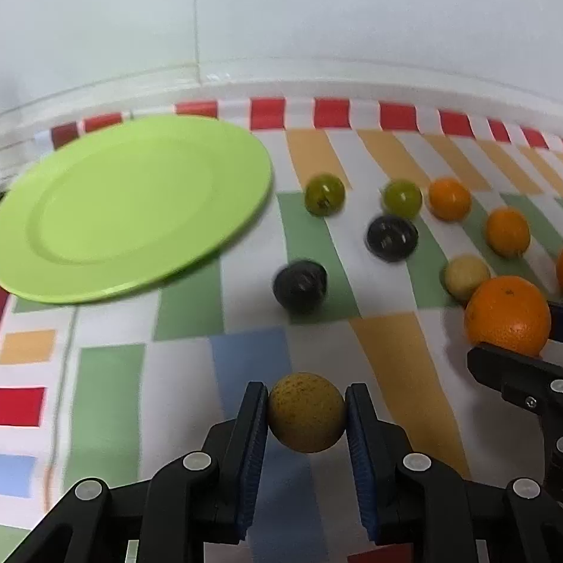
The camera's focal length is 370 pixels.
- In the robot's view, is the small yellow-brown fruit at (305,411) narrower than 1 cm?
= No.
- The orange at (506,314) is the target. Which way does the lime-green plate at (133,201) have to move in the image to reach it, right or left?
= right
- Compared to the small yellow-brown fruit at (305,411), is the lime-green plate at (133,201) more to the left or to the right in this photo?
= left
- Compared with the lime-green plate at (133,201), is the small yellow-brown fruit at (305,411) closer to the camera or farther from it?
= closer
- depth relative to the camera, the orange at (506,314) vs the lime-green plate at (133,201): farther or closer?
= closer
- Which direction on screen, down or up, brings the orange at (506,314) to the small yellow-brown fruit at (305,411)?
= down
